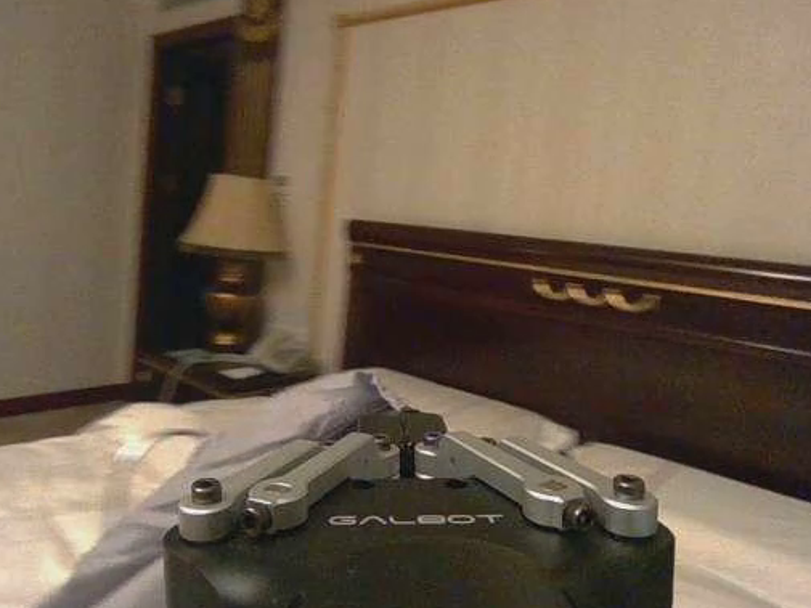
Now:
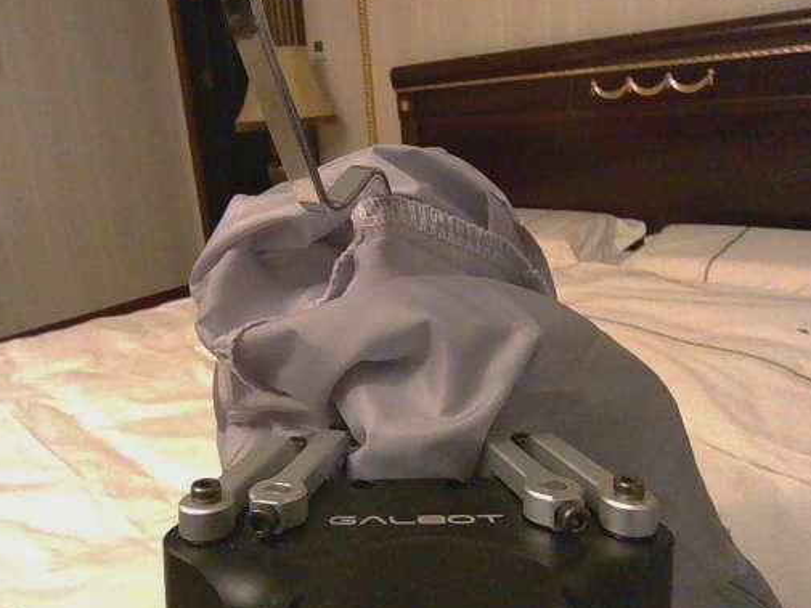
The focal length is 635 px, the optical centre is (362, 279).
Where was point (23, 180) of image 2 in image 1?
out of view
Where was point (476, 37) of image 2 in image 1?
[434, 209]
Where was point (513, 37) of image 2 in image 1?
[469, 218]
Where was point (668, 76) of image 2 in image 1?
[611, 291]
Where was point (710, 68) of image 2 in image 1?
[653, 294]
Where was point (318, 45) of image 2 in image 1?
[281, 181]
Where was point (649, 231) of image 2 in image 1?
[580, 442]
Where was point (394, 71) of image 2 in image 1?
[351, 223]
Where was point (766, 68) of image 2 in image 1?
[704, 306]
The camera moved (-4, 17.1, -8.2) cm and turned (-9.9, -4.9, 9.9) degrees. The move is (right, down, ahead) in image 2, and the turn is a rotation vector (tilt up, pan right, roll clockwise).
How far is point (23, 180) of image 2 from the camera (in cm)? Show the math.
Same point in image 1: out of view, so can't triangulate
Estimated depth ≈ 325.9 cm
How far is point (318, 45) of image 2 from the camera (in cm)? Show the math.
Same point in image 1: (281, 181)
Lens distortion: small
Corrected for the turn = (281, 181) rotated by (9.9, 4.9, -9.9) degrees = (308, 78)
Disparity in y = 78 − 45 = 33 px
Pixels from centre = 78 − 279 = -201 px
Depth = (focal length × move down − pixels from centre × move ahead) / disparity = (635 × 17.1 − (-201) × (-8.2)) / 33 = (10858.5 − 1648.2) / 33 = 9210.3 / 33 = 279.1 cm
